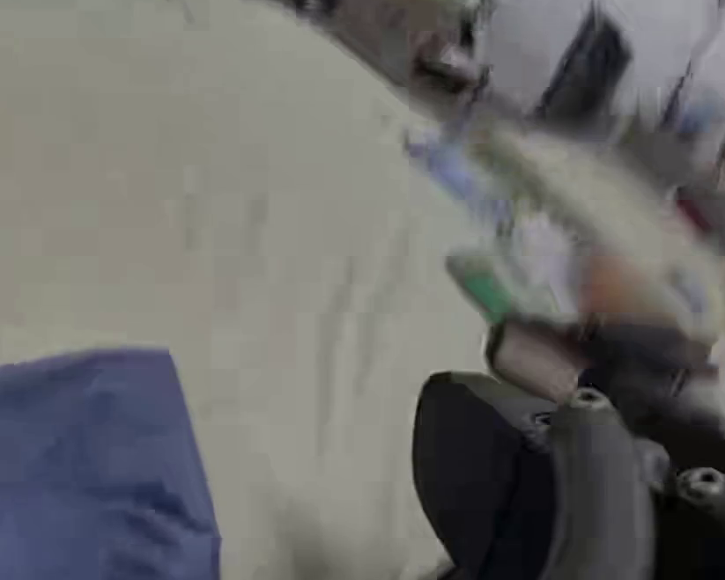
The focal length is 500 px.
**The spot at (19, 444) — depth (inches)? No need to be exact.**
9in.

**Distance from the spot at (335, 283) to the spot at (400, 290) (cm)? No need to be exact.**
9cm.

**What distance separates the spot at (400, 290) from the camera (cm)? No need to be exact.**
54cm.

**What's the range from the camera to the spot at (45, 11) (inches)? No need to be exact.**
21in.

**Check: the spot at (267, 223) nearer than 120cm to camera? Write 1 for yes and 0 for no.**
1

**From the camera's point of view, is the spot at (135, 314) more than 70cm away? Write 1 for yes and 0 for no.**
0

